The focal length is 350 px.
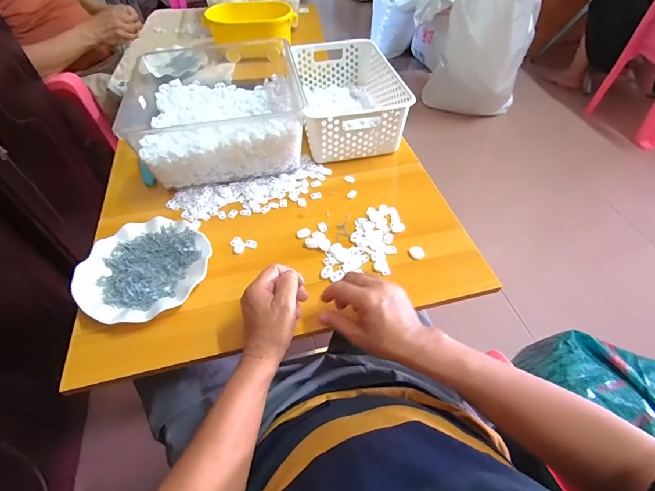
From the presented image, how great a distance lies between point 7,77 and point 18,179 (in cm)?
23.6

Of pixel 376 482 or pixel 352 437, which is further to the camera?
pixel 352 437

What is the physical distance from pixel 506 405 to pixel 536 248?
1225 millimetres

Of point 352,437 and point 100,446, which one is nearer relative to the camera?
point 352,437

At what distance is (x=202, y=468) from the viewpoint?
320mm

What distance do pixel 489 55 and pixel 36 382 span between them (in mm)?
1759

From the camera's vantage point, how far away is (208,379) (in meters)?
0.504

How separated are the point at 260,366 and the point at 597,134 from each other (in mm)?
1860

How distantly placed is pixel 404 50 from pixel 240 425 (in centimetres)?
223.9

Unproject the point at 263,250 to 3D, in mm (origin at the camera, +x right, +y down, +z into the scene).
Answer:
(-102, 8, 560)

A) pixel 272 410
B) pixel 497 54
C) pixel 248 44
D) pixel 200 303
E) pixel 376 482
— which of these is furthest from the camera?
pixel 497 54

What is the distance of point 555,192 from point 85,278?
5.422 ft

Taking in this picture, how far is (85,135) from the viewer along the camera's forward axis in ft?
3.359

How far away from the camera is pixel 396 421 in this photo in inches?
13.49

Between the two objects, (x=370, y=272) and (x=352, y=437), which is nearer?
(x=352, y=437)

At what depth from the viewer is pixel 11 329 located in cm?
69.7

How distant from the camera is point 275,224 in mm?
594

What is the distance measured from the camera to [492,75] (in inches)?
56.89

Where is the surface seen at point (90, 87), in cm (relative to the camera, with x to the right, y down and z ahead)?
(-68.2, -45.6, 100.5)

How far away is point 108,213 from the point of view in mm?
617

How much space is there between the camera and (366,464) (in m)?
0.301

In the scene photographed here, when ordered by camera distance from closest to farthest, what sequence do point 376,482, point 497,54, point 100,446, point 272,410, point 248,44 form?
point 376,482 < point 272,410 < point 100,446 < point 248,44 < point 497,54

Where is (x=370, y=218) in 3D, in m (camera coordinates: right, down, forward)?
(0.072, -0.045, 0.587)
